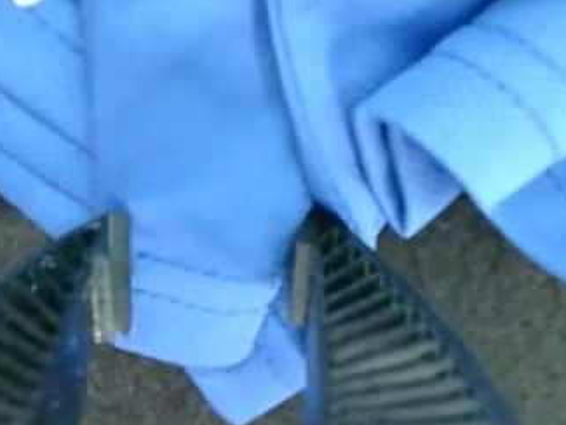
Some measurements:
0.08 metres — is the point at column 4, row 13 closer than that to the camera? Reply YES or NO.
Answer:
NO
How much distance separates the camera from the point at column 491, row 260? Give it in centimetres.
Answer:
Somewhere near 16.0 centimetres.
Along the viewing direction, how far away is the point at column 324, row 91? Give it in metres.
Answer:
Maybe 0.130 metres.
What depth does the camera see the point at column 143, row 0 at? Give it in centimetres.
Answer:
Its depth is about 12.5 centimetres.
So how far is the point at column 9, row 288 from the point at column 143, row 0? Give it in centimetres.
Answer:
Just about 5.1 centimetres.
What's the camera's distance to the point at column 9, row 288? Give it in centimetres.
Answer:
The point at column 9, row 288 sits about 10.6 centimetres away.
